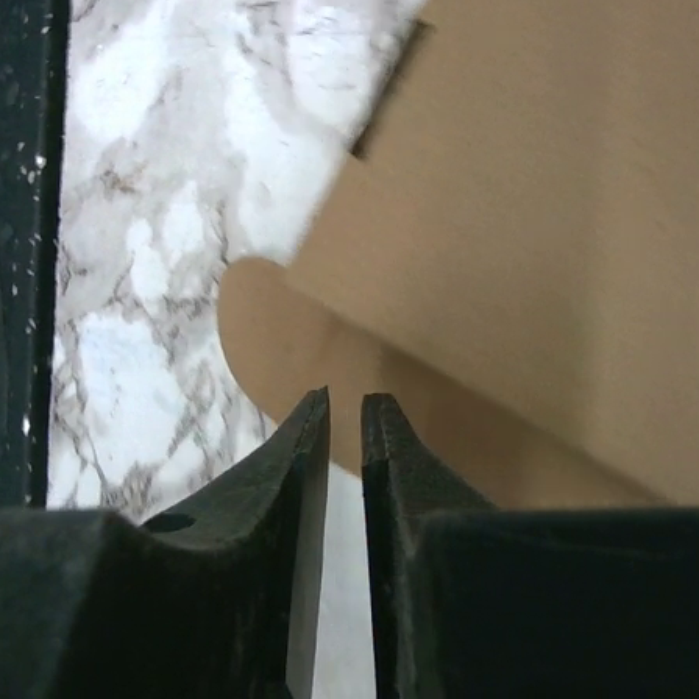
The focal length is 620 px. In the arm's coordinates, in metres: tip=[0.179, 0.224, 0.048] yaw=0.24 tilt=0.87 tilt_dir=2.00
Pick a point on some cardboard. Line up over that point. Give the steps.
Cardboard: pixel (601, 214)
Going straight down, the gripper lands at: (376, 384)
Gap right in the picture ≈ 0.056 m
Gap up in the picture ≈ 0.040 m
Picture right, in the arm's axes = (cos(yaw), sin(yaw)) = (cos(0.24), sin(0.24)) = (0.971, 0.238)
Picture up, in the arm's axes = (-sin(yaw), cos(yaw)) = (-0.238, 0.971)
Move = gap right · picture right + gap up · picture up = 0.056 · (0.971, 0.238) + 0.040 · (-0.238, 0.971) = (0.045, 0.052) m
Target = tip + move = (0.179, 0.224) + (0.045, 0.052) = (0.224, 0.276) m
Distance to move = √(0.045² + 0.052²) = 0.069 m
Lined up before moving (within 0.02 m)? 0.069 ≥ 0.02, so no
